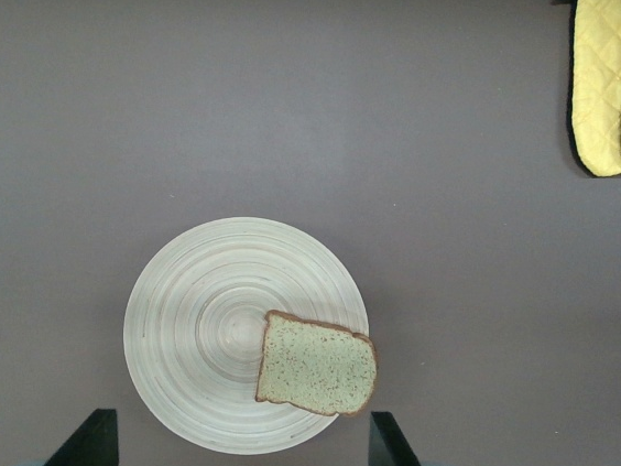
(1) Suppose the robot wants the plate at (200,297) dead centre in its view. Should it rotate the camera right or left?
Solution: left
(2) To grab the plate at (200,297), should the gripper move toward the left or right side of the image?
Solution: left
